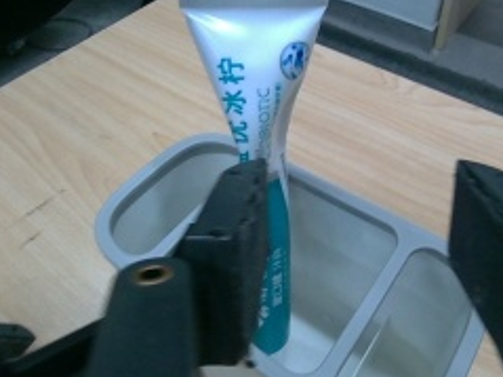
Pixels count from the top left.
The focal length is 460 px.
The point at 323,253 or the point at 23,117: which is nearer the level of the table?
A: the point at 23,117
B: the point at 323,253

A: the point at 23,117

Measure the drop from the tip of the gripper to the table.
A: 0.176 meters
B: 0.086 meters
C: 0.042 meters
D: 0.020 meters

A: 0.176 meters

